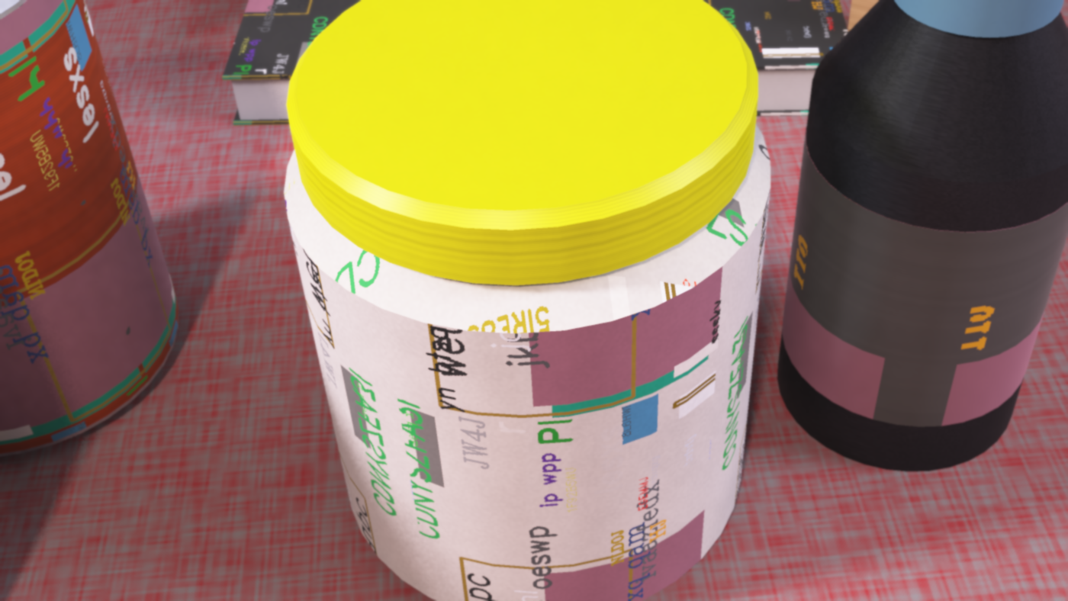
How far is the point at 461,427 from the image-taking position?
0.223 m

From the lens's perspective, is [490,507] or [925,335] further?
[925,335]

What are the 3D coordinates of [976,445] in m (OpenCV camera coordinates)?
(0.096, 0.031, 0.290)

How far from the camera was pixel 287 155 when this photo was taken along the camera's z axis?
1.260ft

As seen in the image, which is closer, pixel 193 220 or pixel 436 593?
pixel 436 593

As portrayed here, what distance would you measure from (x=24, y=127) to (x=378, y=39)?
0.076 m

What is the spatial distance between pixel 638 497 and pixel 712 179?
0.064 m

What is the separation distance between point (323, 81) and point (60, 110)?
0.071 meters

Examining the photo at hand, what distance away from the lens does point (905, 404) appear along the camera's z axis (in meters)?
0.277

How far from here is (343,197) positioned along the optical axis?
0.206m

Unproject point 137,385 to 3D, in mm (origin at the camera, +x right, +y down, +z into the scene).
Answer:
(-92, 20, 311)

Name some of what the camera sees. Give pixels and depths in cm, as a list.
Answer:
- jar [532, 284]: 20.4 cm

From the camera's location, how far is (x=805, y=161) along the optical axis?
0.872 feet

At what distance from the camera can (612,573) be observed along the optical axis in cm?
25.2

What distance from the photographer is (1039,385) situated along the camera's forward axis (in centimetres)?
30.8

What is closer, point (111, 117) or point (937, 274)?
point (937, 274)

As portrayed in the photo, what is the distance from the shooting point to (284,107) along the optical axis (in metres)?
0.393
